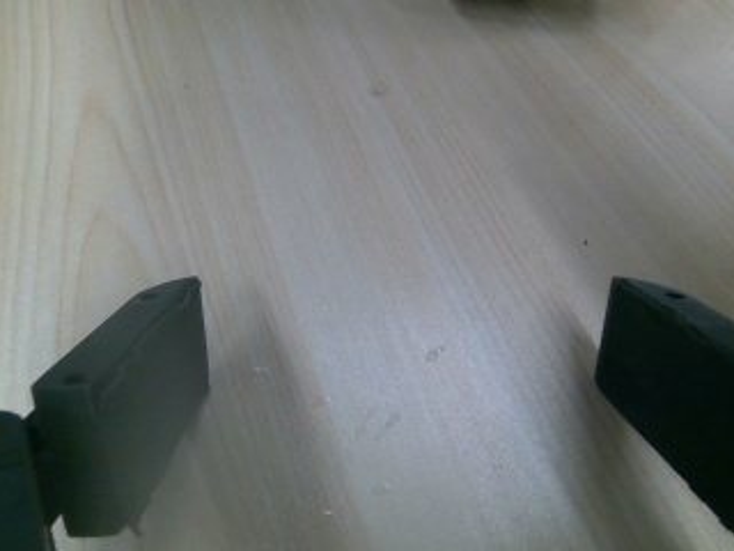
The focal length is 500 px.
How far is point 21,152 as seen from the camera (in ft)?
0.431

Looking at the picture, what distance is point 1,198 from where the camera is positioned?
0.124m

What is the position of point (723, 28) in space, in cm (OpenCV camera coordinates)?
(11.2, -7.8, 15.8)

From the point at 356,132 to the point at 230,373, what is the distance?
2.84 inches

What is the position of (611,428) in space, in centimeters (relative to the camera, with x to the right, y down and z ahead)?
(4.8, 3.0, 9.8)

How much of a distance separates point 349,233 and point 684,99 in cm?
10.5

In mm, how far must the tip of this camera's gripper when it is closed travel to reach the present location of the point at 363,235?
19

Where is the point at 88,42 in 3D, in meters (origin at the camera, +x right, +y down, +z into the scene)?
(-0.088, -0.073, 0.154)

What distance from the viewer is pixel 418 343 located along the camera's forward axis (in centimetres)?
10.6

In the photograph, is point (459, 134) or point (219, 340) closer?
point (219, 340)

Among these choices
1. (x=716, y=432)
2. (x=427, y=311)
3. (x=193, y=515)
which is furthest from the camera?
(x=427, y=311)

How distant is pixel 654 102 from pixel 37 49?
7.32 inches

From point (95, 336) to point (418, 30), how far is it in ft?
0.442

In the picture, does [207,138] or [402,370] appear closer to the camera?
[402,370]

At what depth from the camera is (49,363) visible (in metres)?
0.103

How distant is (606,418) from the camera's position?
9.9cm

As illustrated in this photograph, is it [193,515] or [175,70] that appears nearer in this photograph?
[193,515]

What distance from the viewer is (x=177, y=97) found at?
14.2 cm

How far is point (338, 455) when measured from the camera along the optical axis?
0.095 meters

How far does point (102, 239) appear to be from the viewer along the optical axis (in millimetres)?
118

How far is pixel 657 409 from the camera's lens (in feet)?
0.249

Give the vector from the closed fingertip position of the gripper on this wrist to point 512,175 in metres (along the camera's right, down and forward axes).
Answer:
(0.031, -0.032, 0.016)

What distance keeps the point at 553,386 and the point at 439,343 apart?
0.025 metres

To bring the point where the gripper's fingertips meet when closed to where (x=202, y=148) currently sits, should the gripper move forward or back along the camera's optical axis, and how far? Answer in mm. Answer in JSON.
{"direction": "forward", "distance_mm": 20}

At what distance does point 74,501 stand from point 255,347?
0.160 feet

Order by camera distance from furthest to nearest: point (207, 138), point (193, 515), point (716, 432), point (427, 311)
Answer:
point (207, 138)
point (427, 311)
point (193, 515)
point (716, 432)

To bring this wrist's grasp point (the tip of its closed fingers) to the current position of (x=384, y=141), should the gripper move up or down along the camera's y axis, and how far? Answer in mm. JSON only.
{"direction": "up", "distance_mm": 42}
